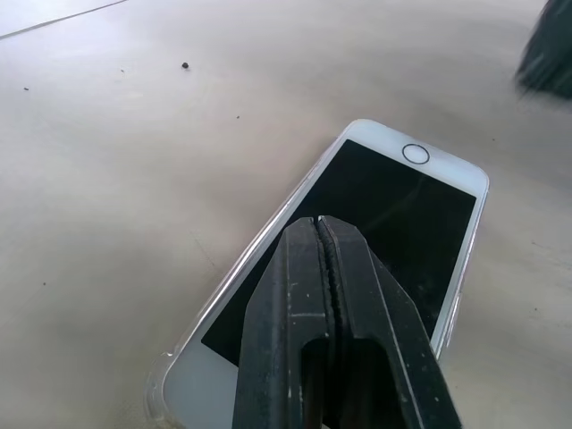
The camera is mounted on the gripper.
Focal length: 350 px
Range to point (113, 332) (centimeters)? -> ~9.4 centimeters
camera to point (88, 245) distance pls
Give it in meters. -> ~0.109 meters
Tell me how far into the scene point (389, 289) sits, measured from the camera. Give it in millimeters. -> ~64 millimeters
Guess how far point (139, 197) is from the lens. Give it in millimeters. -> ~123 millimeters
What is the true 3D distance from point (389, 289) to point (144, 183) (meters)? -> ~0.097 meters
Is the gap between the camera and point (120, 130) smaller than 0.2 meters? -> yes
